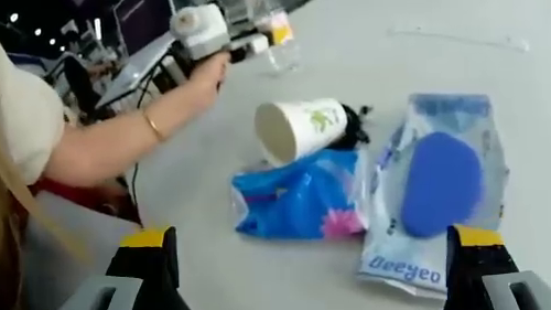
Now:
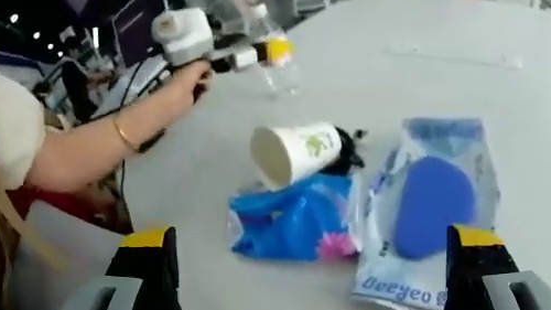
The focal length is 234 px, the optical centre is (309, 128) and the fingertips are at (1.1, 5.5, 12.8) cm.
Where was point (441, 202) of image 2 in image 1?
[449, 178]
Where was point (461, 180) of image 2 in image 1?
[468, 155]
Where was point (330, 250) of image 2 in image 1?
[335, 229]
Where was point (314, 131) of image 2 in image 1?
[319, 107]
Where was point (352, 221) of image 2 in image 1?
[358, 198]
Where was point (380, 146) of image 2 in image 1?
[386, 122]
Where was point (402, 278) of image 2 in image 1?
[410, 257]
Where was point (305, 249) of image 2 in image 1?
[310, 228]
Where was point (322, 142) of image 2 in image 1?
[327, 117]
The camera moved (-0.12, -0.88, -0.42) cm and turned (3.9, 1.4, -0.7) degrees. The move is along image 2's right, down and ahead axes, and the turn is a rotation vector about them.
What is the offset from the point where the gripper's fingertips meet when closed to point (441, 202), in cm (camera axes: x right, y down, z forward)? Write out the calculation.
Match in image 1: (449, 178)
Lens distortion: too large to triangulate
Depth ≈ 18.4 cm
Right of the camera ≈ 12.1 cm
Down from the camera ≈ 6.9 cm
Offset = (right, down, depth) − fingertips = (12.1, 6.9, 18.4) − (1.1, 5.5, 12.8) = (11.0, 1.4, 5.6) cm
Between the fingers? no
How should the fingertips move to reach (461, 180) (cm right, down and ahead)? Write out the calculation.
Match in image 1: (468, 155)
Lens distortion: too large to triangulate
Depth ≈ 19.0 cm
Right of the camera ≈ 14.8 cm
Down from the camera ≈ 5.1 cm
Offset = (right, down, depth) − fingertips = (14.8, 5.1, 19.0) − (1.1, 5.5, 12.8) = (13.7, -0.4, 6.2) cm
Between the fingers? no
